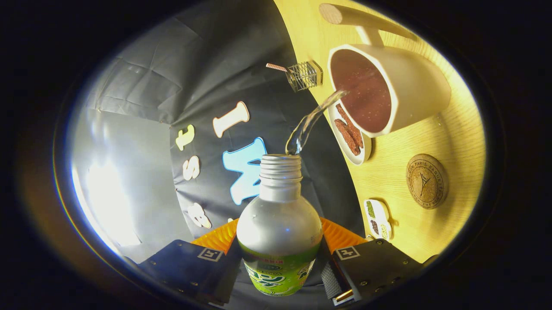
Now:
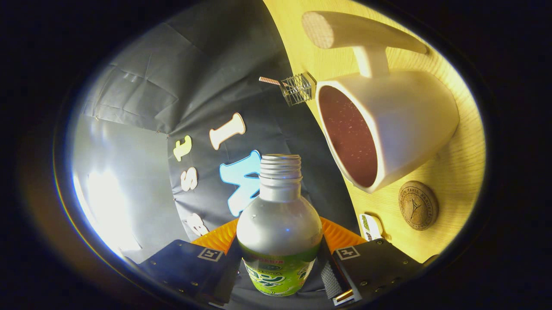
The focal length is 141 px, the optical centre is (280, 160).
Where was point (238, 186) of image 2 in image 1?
[241, 173]
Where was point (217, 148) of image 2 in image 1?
[220, 136]
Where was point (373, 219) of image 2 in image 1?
[379, 203]
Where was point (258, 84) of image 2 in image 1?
[262, 74]
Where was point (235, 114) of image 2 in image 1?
[239, 103]
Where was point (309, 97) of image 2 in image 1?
[314, 84]
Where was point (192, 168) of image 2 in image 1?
[194, 157]
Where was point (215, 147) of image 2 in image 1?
[219, 135]
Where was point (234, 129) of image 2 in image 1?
[238, 117]
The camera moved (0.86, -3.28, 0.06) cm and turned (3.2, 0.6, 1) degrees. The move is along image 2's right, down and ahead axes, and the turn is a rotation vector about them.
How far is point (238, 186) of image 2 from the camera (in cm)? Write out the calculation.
Same point in image 1: (241, 173)
Lens distortion: small
Without the rotation = (241, 173) rotated by (-3.2, -0.6, -1) degrees = (239, 182)
Parallax in y = 182 - 186 = -4 px, too small to triangulate
Depth by eye ≈ 72.6 cm
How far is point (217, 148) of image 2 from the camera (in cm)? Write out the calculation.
Same point in image 1: (220, 136)
Lens distortion: too large to triangulate
Depth by eye ≈ 84.1 cm
